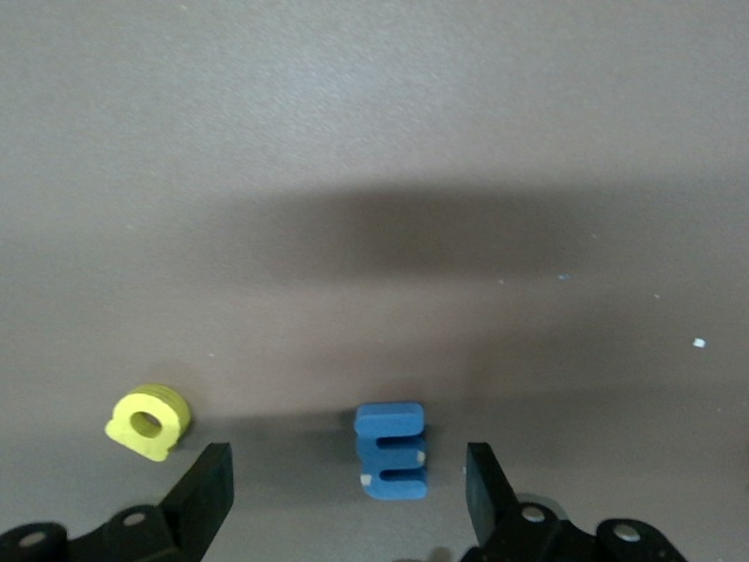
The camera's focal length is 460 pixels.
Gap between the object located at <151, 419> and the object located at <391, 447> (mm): 60 mm
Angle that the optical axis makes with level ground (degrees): 74°
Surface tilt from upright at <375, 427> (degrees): 85°
